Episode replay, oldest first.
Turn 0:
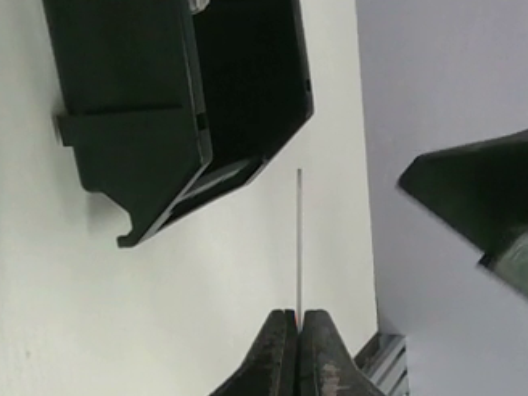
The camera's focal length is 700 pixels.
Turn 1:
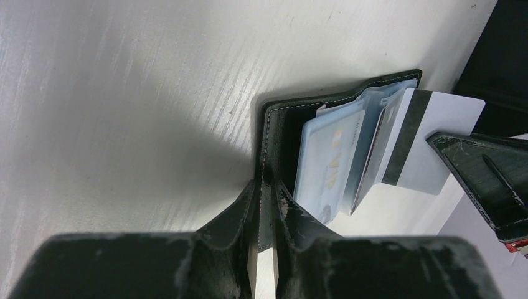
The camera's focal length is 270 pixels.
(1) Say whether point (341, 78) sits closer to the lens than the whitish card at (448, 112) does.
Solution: Yes
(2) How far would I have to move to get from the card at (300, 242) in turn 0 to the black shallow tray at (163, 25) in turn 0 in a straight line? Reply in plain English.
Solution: A string stretched from the card at (300, 242) in turn 0 to the black shallow tray at (163, 25) in turn 0 would measure 305mm.
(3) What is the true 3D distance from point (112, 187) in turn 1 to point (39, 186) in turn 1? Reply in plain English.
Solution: The estimated distance from point (39, 186) in turn 1 to point (112, 187) in turn 1 is 21mm.
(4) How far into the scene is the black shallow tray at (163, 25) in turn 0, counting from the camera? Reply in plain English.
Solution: The black shallow tray at (163, 25) in turn 0 is at a depth of 288mm.
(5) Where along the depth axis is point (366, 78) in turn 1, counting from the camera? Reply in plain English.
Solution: In camera coordinates, point (366, 78) in turn 1 has a depth of 171mm.
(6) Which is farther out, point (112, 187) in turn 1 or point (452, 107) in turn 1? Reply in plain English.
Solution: Between point (452, 107) in turn 1 and point (112, 187) in turn 1, the one that lies farther from the camera is point (452, 107) in turn 1.
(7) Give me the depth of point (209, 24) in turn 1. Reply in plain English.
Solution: Measured from the camera, point (209, 24) in turn 1 is 97mm away.
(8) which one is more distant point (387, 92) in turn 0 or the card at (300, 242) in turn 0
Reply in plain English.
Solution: As for point (387, 92) in turn 0 and the card at (300, 242) in turn 0, the farther away is point (387, 92) in turn 0.
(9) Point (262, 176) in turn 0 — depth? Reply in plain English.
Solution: The camera depth at point (262, 176) in turn 0 is 507mm.
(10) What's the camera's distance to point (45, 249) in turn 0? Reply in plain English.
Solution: Measured from the camera, point (45, 249) in turn 0 is 321mm away.
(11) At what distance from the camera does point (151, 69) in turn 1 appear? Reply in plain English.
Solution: The estimated depth of point (151, 69) in turn 1 from the camera is 91mm.
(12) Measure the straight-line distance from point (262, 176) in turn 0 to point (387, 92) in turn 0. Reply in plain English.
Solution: Between point (262, 176) in turn 0 and point (387, 92) in turn 0, the distance is 297mm.
